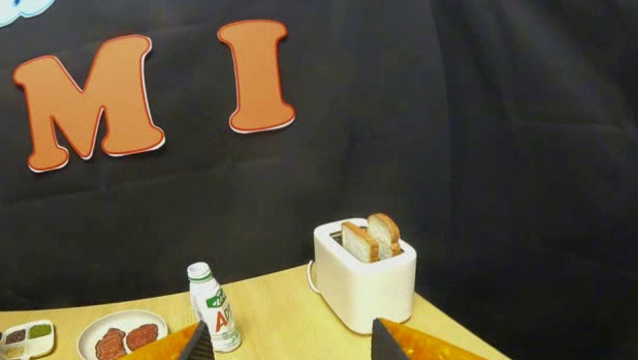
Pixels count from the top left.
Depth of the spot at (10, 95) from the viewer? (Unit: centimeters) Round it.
~51 cm

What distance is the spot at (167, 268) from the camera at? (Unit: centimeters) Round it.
~78 cm

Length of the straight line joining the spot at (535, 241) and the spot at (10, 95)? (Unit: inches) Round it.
~57 in

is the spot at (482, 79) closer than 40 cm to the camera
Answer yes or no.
no

